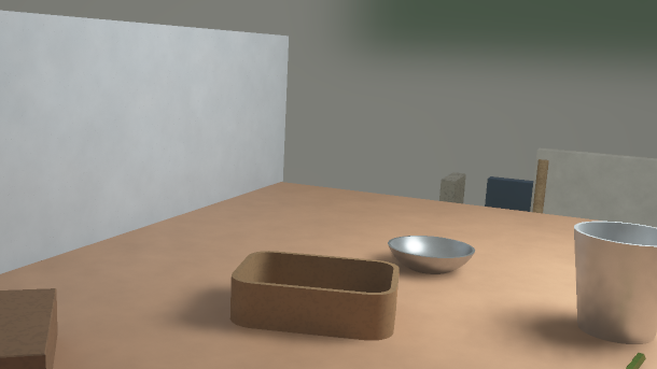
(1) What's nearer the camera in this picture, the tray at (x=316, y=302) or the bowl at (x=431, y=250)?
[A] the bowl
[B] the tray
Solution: B
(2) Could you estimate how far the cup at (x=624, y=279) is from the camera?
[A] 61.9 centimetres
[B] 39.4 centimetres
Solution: A
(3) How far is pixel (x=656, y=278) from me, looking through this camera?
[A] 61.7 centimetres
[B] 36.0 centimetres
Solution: A
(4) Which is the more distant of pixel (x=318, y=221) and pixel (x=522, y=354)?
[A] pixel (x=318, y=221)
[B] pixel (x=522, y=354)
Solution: A
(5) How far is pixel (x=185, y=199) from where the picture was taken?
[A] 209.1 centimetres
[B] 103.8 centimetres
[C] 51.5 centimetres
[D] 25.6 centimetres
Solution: B
